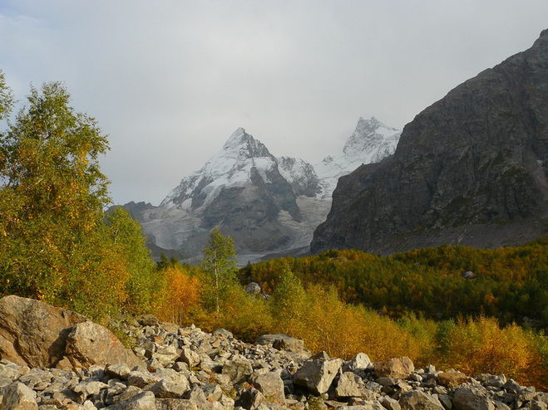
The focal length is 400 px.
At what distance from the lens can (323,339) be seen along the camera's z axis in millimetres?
48906

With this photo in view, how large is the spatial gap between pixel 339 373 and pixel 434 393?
4.60m

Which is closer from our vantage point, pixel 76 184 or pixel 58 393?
pixel 58 393

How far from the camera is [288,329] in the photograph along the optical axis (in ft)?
163

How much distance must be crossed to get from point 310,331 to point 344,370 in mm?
28483

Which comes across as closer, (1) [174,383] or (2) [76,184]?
(1) [174,383]

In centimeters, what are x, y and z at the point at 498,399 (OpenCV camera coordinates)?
(1077, 935, 1934)

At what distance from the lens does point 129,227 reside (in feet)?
175

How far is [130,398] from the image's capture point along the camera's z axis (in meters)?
11.1

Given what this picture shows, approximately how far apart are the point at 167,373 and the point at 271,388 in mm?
4041

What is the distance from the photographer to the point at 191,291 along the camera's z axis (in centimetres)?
6669

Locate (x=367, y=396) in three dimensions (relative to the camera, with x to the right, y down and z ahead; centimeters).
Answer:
(415, 846, 1780)

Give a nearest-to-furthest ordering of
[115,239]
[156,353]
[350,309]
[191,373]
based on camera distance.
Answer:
[191,373], [156,353], [115,239], [350,309]

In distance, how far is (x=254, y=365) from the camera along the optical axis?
20641 millimetres

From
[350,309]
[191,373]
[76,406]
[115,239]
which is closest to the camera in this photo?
[76,406]

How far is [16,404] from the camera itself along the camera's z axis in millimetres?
9797

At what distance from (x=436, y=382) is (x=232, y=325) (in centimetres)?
3328

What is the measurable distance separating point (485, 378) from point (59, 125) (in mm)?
28267

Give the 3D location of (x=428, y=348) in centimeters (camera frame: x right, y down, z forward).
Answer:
(2183, 2036, 5691)

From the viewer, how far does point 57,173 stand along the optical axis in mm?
21766

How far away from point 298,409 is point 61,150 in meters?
18.0

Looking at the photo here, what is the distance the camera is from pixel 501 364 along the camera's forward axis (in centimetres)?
4084

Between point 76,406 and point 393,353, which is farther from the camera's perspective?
point 393,353
